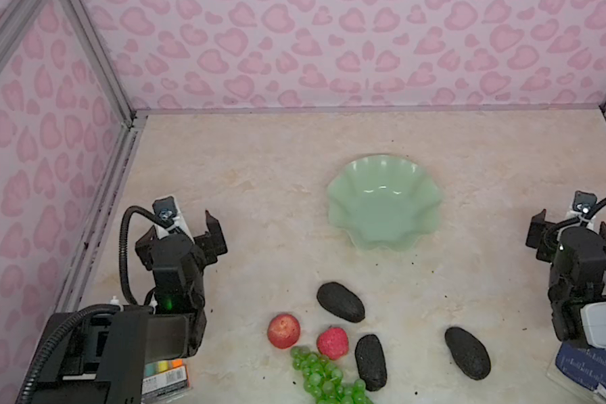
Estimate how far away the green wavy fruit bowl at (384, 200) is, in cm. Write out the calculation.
Real size: about 22.9 cm
Edges: (327, 200), (441, 200)
Size in the image = 441 - 327 = 114 px
Focal length: about 510 px
Distance = focal length * real size / size in the image = 510 * 22.9 / 114 = 102.4 cm
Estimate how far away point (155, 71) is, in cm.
118.1
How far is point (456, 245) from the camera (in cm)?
100.3
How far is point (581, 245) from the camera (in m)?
0.724
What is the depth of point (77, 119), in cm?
107.8
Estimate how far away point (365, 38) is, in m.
1.114
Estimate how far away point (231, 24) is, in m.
1.088
